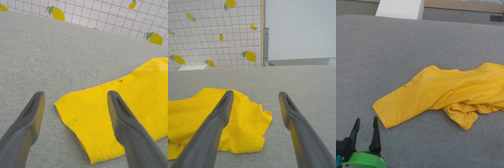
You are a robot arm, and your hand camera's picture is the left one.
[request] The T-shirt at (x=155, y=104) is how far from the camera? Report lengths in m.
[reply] 0.201 metres
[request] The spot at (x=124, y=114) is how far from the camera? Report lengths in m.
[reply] 0.086 metres
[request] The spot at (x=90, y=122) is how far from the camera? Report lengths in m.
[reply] 0.186 metres
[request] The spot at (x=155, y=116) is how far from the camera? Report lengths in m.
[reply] 0.193 metres
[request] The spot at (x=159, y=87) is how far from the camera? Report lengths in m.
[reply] 0.213 metres
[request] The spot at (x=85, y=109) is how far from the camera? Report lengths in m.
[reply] 0.197 metres
